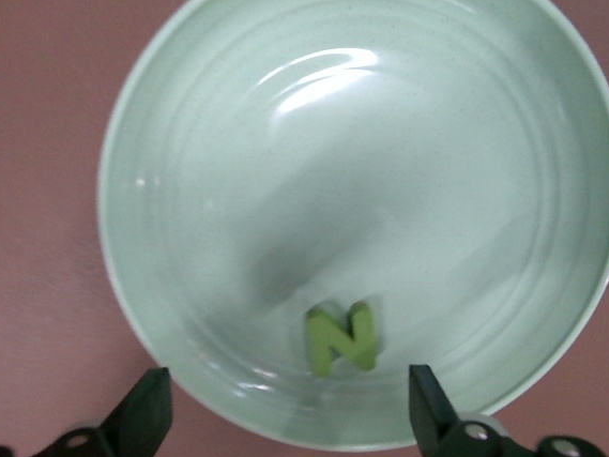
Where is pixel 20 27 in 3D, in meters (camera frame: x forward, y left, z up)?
(0.165, 0.112, 0.080)

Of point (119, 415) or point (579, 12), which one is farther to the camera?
point (579, 12)

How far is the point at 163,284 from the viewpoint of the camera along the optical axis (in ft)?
0.57

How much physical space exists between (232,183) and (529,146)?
0.401ft

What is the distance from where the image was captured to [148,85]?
147 mm

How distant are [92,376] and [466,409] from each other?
0.18m

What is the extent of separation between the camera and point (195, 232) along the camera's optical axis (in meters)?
0.18

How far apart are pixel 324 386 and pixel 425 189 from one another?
10.0cm

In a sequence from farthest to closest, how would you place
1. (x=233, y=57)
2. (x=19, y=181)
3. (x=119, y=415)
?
(x=19, y=181)
(x=233, y=57)
(x=119, y=415)

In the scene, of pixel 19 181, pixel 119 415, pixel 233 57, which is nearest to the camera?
pixel 119 415

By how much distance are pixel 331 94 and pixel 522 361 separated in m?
0.14

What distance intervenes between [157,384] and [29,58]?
139 millimetres

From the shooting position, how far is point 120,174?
155 mm

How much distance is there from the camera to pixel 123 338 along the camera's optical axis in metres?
0.20

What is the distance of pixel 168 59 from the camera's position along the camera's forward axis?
146 millimetres

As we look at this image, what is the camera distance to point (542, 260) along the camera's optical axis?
0.567 feet

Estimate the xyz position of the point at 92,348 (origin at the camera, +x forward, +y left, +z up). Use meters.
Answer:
(0.201, 0.101, -0.057)

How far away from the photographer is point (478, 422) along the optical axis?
0.10 meters

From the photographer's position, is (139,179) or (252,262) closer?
(139,179)

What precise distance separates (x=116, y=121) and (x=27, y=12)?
0.07m

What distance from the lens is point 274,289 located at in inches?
7.26

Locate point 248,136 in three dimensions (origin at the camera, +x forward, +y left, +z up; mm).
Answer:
(170, 23, 38)
